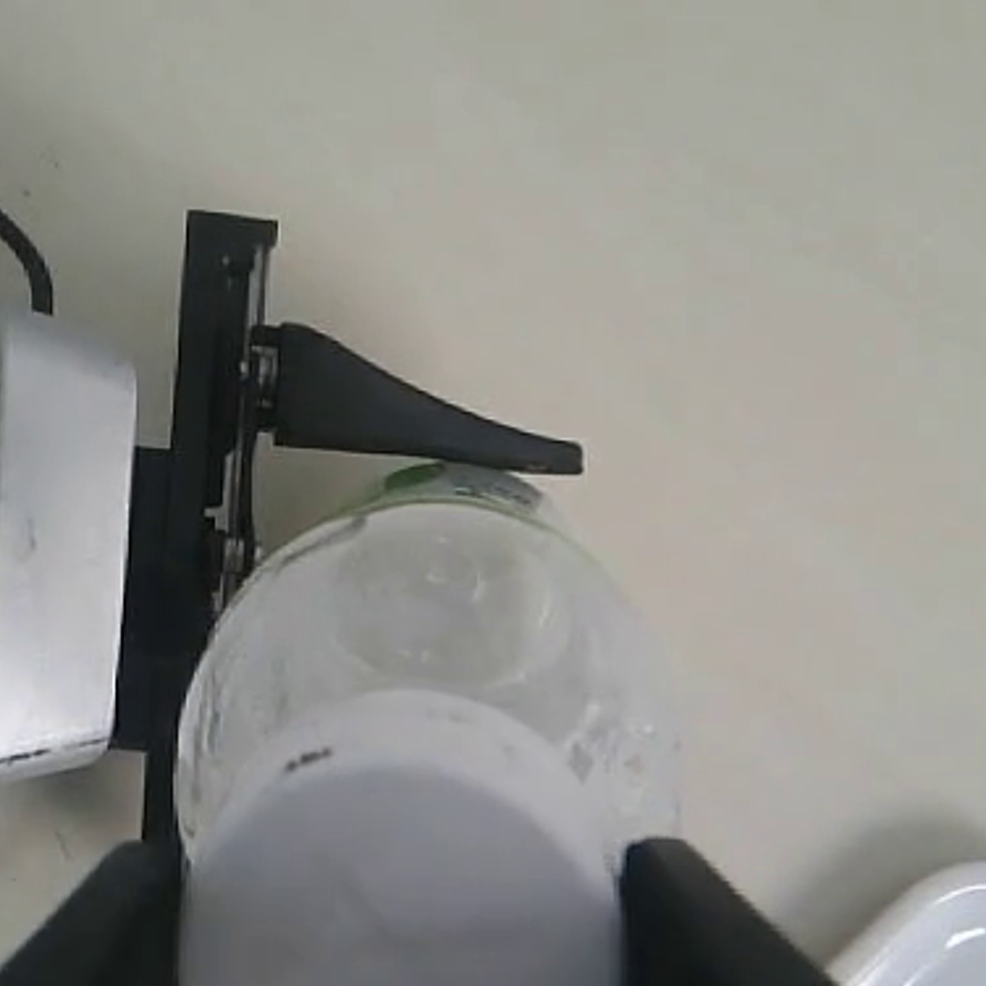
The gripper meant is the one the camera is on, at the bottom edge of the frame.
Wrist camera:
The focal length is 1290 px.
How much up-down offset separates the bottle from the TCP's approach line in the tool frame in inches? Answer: Up 1.0 inches.
